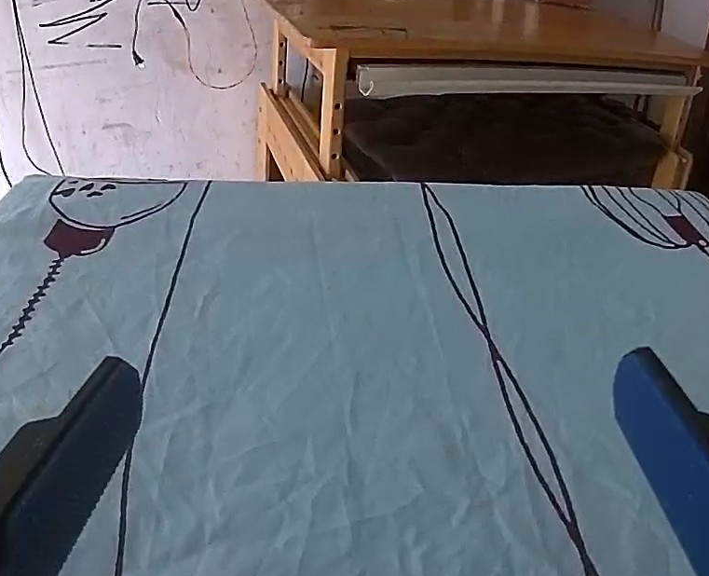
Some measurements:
Operator: Where along the depth axis is the surface at 302,477, counting from the camera? Round it. Tell me briefly.
Robot: Roughly 22 centimetres.
Operator: need distance the surface at 563,461 to the surface at 173,6
Round it. Tell me briefly.
Robot: Best guess: 148 centimetres.
Operator: The surface at 406,138 is how far from the camera? Round it. Tell me briefly.
Robot: Close to 119 centimetres.
Operator: Give an estimate of the distance between the surface at 302,477 and the surface at 406,138. Round it. Tell me briefly.
Robot: My estimate is 106 centimetres.
Operator: how about the surface at 173,6, is it farther than 300 centimetres from the camera
Answer yes or no.
Robot: No
Operator: Who's closer to the camera, the surface at 563,461 or the surface at 347,240? Tell me briefly.
Robot: Should be the surface at 563,461.
Operator: At what distance from the camera does the surface at 39,69 appear? Round it. Tell me briefly.
Robot: 130 centimetres from the camera.
